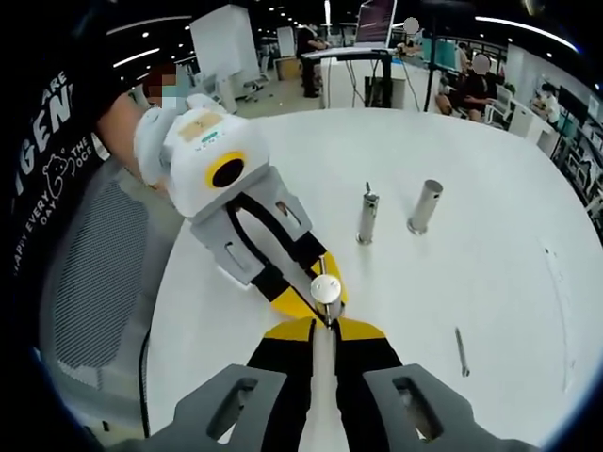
Could you figure out which of the loose cotter pin @ (462, 352) and the point at (305, 199) is farther away? Format: JSON
=> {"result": "point at (305, 199)"}
From the viewpoint of this shot, is the point at (203, 278) under 10 inches away? Format: JSON
=> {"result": true}
In terms of depth, which comes first from the camera: the point at (373, 253) or the point at (422, 332)? Format: JSON
=> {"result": "point at (422, 332)"}
Compute the depth of the point at (322, 331) in camera coordinates. Give it in inches. Format: JSON
=> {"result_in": 6.3}
how much further is the point at (303, 179) than the point at (282, 241) from the cam
Give it in inches. Format: JSON
=> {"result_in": 4.9}
In the actual world, the loose cotter pin @ (462, 352) is how far from the point at (322, 331) in inches? Format: JSON
=> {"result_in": 5.5}
